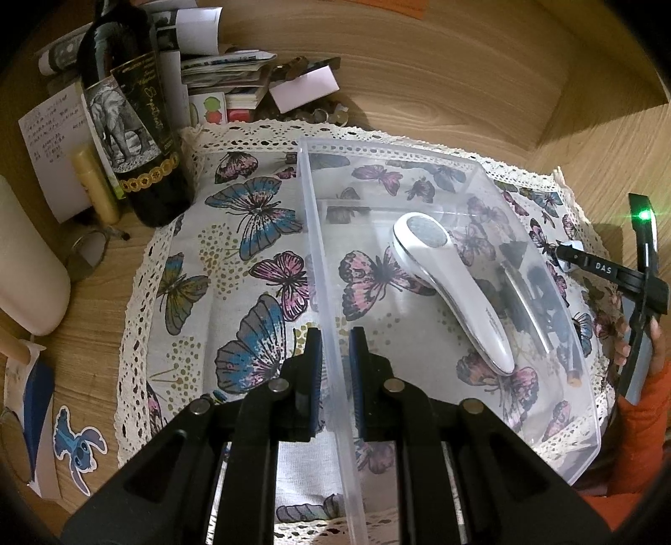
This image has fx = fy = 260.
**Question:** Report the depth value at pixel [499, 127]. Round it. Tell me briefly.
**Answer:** Somewhere near 0.34 m.

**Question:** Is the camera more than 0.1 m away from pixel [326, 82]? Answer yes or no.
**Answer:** Yes.

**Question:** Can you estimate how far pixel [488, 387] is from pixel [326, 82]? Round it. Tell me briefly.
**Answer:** I get 0.33 m.

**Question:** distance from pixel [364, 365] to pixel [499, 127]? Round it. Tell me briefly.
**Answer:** Just about 0.48 m.

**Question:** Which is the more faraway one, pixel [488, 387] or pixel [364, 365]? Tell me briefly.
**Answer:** Pixel [488, 387], it's more distant.

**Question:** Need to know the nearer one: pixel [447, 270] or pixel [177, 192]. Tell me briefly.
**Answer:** Pixel [447, 270] is nearer.

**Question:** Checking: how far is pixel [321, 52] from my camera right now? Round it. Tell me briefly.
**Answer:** It's about 0.24 m away.

